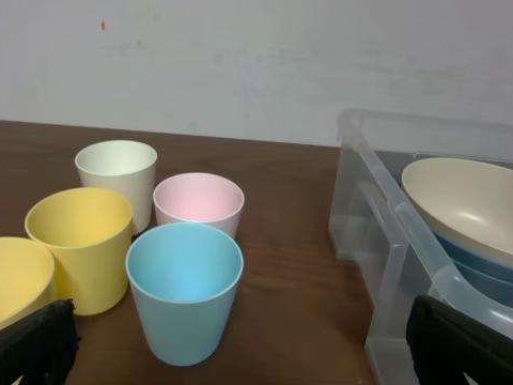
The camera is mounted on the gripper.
Shifting the blue cup at <184, 258> onto where the pink cup at <196, 197> is means going, along the camera's axes, 0.2 centimeters to the right, 4.7 centimeters up and 6.2 centimeters forward.
In the image, the blue cup at <184, 258> is, relative to the container at <398, 241>, on the left.
For the yellow cup at <77, 222> to be centred across the width of the image, it must move to the right.
